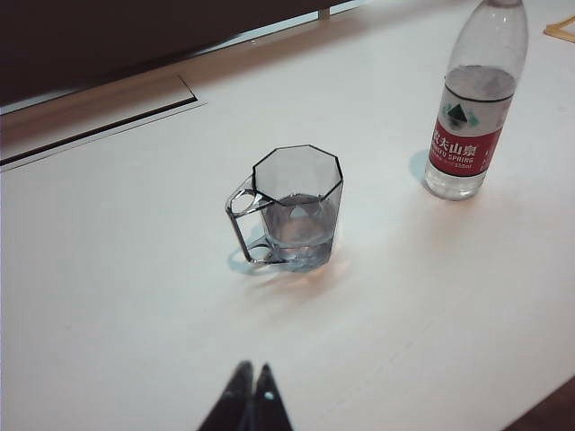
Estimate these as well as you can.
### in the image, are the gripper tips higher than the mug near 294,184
No.

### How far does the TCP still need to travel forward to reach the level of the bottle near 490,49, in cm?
About 31 centimeters.

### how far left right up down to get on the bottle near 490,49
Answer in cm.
Right: 17 centimeters, up: 4 centimeters.

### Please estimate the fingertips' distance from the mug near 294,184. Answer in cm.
About 32 centimeters.

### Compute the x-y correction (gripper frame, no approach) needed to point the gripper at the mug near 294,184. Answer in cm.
Right: 1 centimeter, down: 9 centimeters.

